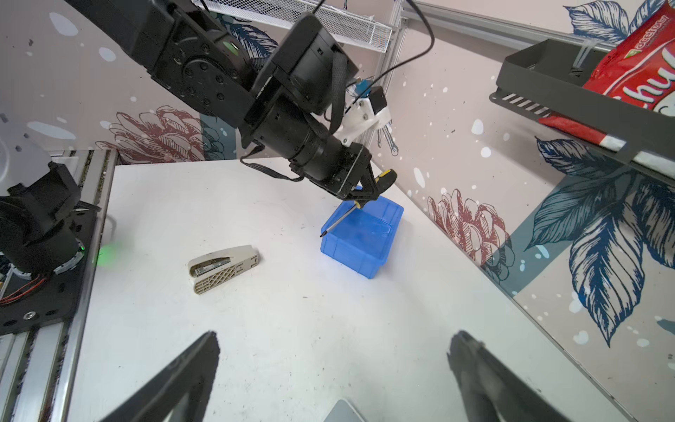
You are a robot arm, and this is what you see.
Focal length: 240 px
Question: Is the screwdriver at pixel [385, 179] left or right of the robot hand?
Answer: right

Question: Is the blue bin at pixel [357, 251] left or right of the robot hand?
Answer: right

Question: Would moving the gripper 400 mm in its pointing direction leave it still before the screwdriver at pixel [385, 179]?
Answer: nope

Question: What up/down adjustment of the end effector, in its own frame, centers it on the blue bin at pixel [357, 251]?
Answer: down: 6.7 in

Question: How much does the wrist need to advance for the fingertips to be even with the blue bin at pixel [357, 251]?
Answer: around 11.6 in

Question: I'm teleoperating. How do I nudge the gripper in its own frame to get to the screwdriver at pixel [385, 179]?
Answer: right: 3.0 in / down: 1.6 in / forward: 11.6 in

